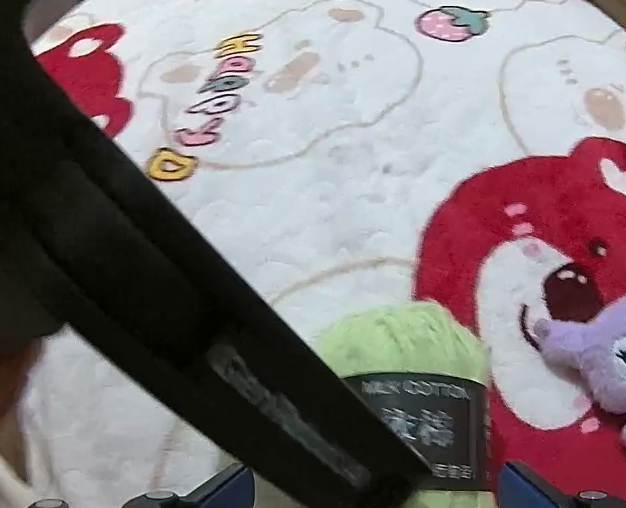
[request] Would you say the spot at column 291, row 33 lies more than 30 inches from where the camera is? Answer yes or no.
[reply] No
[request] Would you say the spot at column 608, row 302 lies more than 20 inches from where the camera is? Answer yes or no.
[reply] No
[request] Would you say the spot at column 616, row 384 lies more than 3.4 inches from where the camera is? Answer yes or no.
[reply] Yes
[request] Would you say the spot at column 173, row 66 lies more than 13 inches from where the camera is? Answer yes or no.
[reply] Yes
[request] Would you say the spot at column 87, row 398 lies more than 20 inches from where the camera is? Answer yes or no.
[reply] No
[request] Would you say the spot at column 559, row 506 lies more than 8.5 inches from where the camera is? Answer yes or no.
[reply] No
